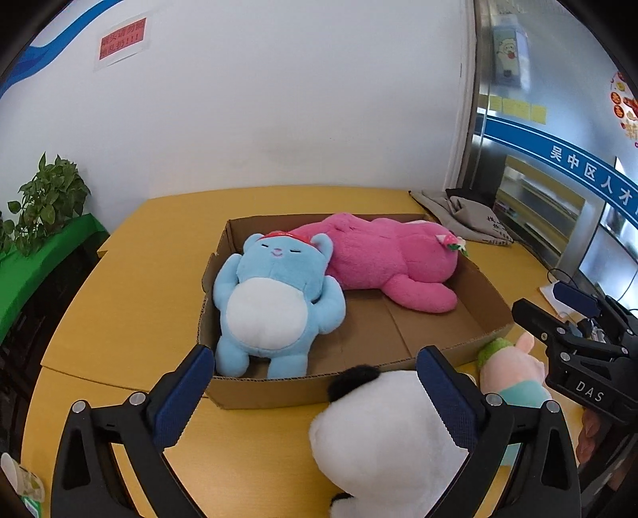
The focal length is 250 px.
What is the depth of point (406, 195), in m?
0.92
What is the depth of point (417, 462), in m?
0.14
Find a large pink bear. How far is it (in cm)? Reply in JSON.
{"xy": [402, 259], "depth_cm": 39.7}
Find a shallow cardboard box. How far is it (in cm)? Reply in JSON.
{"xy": [382, 333], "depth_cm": 36.2}
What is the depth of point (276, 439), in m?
0.23
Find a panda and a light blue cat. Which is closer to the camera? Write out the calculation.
Panda: at (382, 443), depth ≈ 15.1 cm
Light blue cat: at (275, 297), depth ≈ 27.6 cm
Comparison: 15.1 < 27.6
Closer: panda
